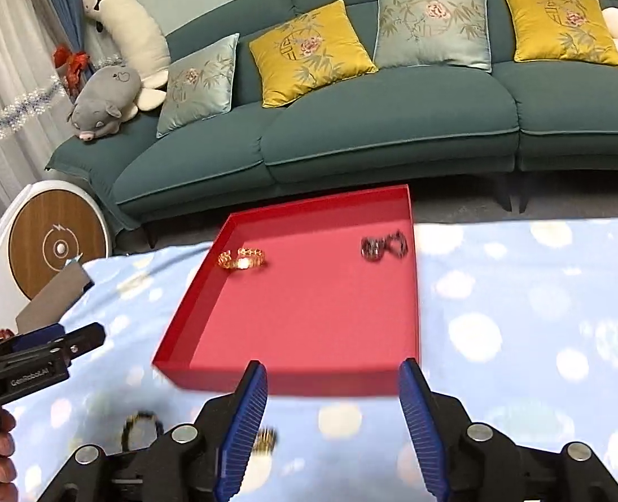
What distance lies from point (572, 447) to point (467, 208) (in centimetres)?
105.4

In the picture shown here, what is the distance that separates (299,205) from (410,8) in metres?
1.017

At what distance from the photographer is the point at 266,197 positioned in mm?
1113

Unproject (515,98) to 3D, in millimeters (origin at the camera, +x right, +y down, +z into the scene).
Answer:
(516, -402, 712)

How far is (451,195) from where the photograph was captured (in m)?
1.075

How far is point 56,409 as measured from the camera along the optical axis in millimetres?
346

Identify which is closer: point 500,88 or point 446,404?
point 446,404

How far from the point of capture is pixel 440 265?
34.0 centimetres

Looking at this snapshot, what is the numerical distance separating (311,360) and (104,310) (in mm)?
381

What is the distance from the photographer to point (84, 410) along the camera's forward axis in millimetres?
333

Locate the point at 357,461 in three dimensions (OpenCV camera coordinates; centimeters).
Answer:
(3.4, 15.3, 21.7)

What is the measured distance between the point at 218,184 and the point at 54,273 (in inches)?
27.79

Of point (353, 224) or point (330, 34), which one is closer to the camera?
point (353, 224)

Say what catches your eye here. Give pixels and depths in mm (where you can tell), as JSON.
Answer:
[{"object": "bead bracelet", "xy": [142, 426]}, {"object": "gold bracelet", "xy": [244, 258]}, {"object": "red tray", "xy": [286, 381], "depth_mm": 257}]

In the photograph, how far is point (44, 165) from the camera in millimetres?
1261

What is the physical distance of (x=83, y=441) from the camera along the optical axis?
29.5 centimetres

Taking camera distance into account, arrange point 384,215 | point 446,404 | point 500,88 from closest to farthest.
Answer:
point 446,404, point 384,215, point 500,88

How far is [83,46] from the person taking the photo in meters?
1.373
